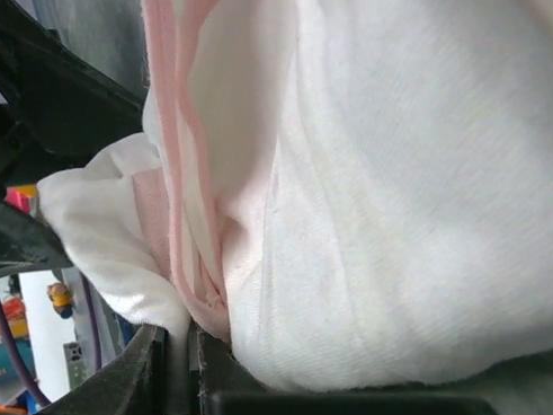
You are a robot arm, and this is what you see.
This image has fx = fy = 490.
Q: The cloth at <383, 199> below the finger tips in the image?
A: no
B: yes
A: A: no
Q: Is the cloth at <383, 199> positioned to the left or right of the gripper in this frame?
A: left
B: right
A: B: right
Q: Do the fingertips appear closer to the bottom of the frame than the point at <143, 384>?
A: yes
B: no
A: B: no
